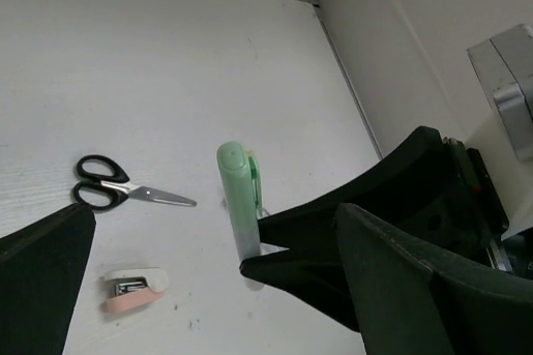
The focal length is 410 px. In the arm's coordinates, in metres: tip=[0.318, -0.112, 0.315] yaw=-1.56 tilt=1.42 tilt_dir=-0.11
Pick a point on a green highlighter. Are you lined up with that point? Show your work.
Green highlighter: at (239, 166)
Going straight down, the gripper lands at: (28, 313)
Offset right in the image ≈ 0.022 m
Offset up in the image ≈ 0.032 m
Image right, in the arm's axes = (cos(yaw), sin(yaw)) = (cos(-1.56), sin(-1.56)) = (0.011, -1.000)
Image up, in the arm's axes = (-sin(yaw), cos(yaw)) = (1.000, 0.011)
Move = offset right · image right + offset up · image up = 0.022 · (0.011, -1.000) + 0.032 · (1.000, 0.011) = (0.032, -0.022) m
Goal = tip + move = (0.318, -0.112) + (0.032, -0.022) = (0.350, -0.134) m
Distance to move = √(0.032² + (-0.022)²) = 0.039 m
Lined up (within 0.02 m)? 0.039 ≥ 0.02, so no
